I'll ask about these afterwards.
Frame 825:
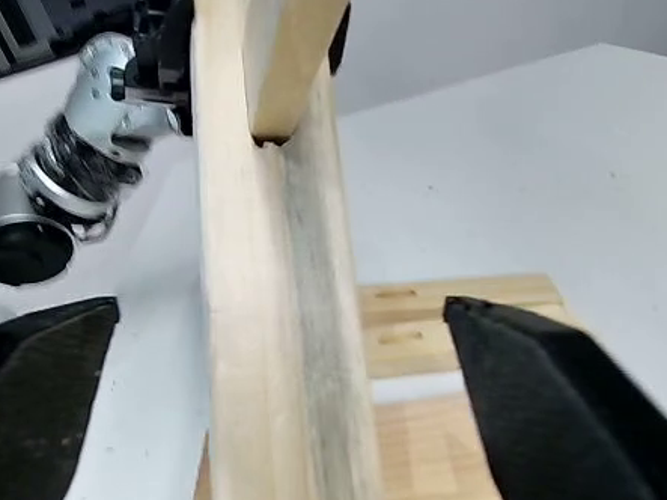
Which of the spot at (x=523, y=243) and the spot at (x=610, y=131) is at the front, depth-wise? the spot at (x=523, y=243)
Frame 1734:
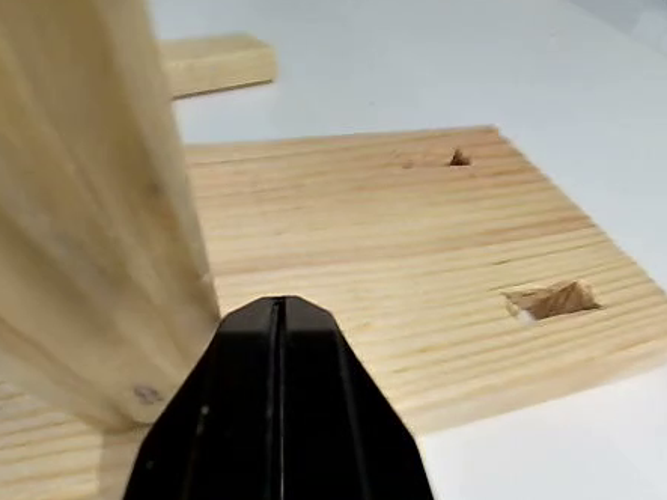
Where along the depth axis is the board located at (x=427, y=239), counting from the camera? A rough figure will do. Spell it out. eighteen centimetres
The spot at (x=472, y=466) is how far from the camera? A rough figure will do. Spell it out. fourteen centimetres
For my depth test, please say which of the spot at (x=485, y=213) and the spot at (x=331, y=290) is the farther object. the spot at (x=485, y=213)
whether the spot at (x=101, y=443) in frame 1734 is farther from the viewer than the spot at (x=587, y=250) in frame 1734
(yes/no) no
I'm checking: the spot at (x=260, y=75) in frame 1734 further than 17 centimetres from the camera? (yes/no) yes
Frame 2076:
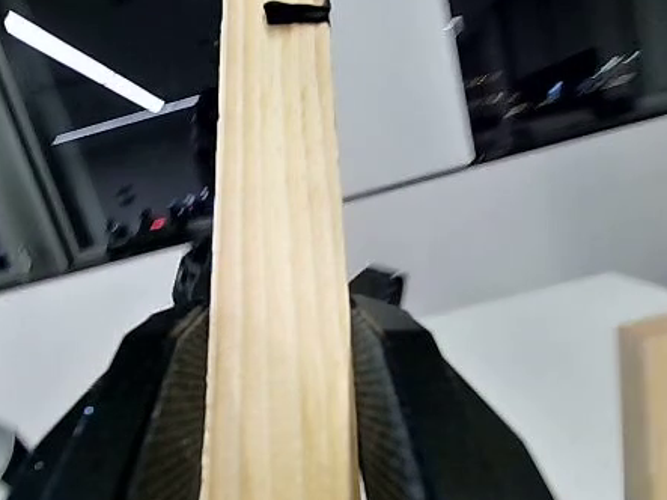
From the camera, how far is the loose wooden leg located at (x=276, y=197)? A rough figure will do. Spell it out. ten centimetres
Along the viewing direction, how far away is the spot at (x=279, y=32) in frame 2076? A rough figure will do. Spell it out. twelve centimetres
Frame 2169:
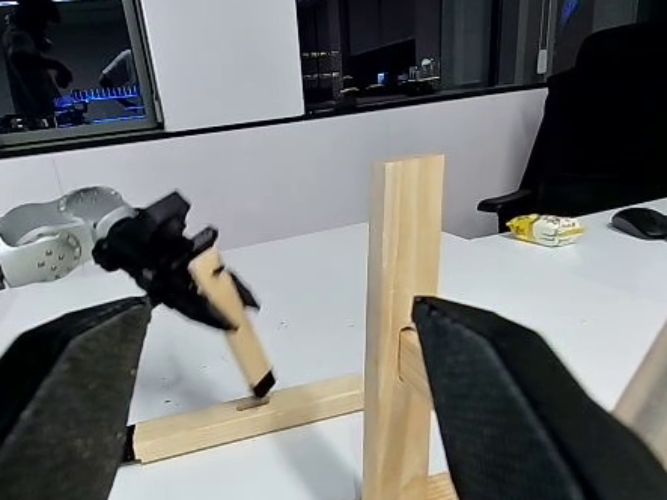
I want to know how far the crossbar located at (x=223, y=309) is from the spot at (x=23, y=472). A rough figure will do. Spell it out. thirty-one centimetres
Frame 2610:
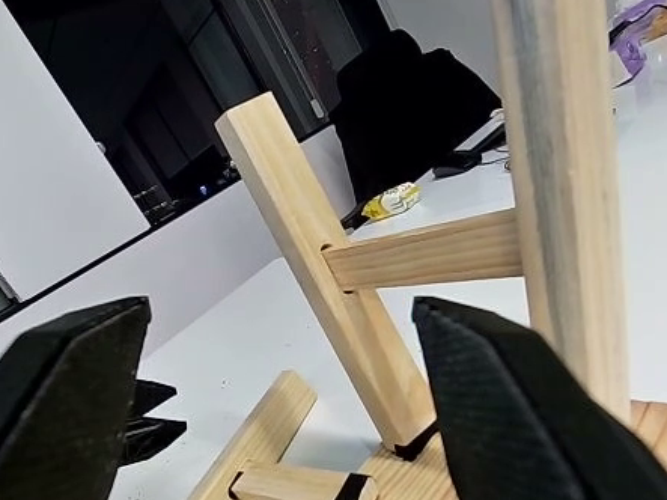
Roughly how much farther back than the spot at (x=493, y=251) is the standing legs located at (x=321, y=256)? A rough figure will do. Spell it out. seven centimetres
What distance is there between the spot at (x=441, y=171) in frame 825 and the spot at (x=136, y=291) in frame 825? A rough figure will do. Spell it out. thirty-eight centimetres
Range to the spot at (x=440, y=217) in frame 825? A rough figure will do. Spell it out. forty-eight centimetres
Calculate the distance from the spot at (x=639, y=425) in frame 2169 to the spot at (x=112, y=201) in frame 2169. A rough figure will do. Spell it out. forty centimetres
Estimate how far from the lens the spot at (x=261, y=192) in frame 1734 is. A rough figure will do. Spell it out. nineteen centimetres
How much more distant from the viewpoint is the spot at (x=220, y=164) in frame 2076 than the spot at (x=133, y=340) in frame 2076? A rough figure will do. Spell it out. three centimetres
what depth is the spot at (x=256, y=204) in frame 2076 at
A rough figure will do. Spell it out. ten centimetres
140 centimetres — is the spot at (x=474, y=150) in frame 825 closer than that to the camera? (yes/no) yes
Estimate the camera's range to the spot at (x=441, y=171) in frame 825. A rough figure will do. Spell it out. fifty-seven centimetres
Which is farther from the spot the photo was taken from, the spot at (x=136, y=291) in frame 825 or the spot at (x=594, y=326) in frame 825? the spot at (x=136, y=291) in frame 825
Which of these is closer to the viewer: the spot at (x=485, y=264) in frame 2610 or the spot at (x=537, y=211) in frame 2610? the spot at (x=537, y=211) in frame 2610
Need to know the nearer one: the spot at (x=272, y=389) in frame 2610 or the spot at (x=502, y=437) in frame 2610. the spot at (x=502, y=437) in frame 2610
